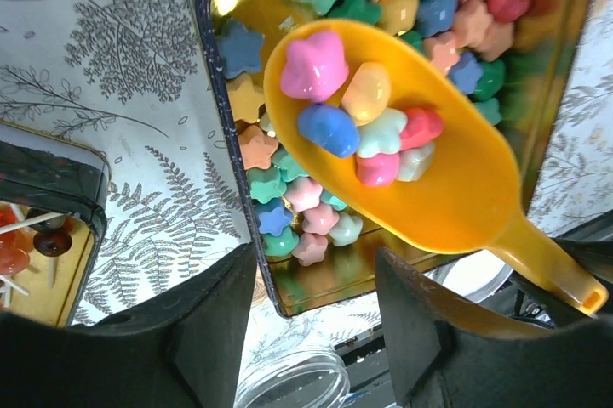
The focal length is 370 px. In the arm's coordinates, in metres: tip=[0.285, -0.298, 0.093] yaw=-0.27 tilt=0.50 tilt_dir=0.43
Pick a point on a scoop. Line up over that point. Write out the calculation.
Scoop: pixel (451, 212)
Where the gripper would land: (273, 188)
Gap right in the picture ≈ 0.070 m
Gap up in the picture ≈ 0.004 m
Picture right, in the arm's axes = (cos(yaw), sin(yaw)) = (cos(-0.27), sin(-0.27)) = (0.964, -0.267)
Picture up, in the arm's axes = (-sin(yaw), cos(yaw)) = (0.267, 0.964)
Move = gap right * picture right + gap up * picture up = 0.070 * (0.964, -0.267) + 0.004 * (0.267, 0.964) = (0.069, -0.015) m
Goal = tip + move = (0.285, -0.298) + (0.069, -0.015) = (0.354, -0.313) m
Distance to move = sqrt(0.069^2 + (-0.015)^2) = 0.071 m
Lined up already (within 0.02 m)? 0.071 >= 0.02, so no
